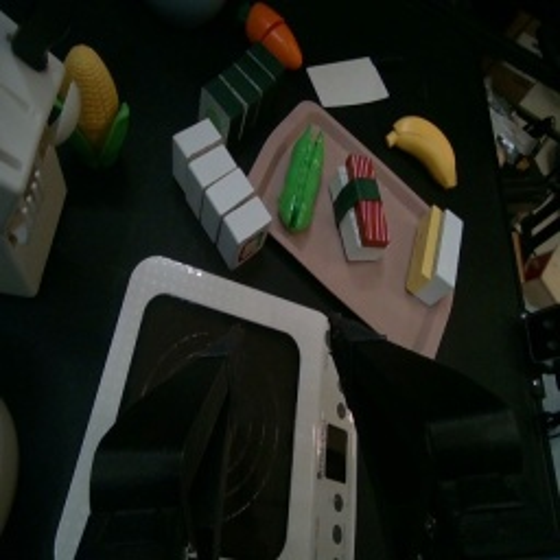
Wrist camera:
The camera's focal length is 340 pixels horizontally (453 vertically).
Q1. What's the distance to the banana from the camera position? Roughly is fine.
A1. That's 0.34 m.

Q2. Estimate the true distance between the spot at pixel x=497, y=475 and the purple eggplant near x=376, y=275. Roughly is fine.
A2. I can't see the purple eggplant here.

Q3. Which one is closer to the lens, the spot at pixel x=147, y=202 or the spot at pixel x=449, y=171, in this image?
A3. The spot at pixel x=147, y=202 is closer to the camera.

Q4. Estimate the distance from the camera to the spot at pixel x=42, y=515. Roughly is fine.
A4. Estimated at 0.18 m.

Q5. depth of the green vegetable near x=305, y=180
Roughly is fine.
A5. It's about 0.27 m away.

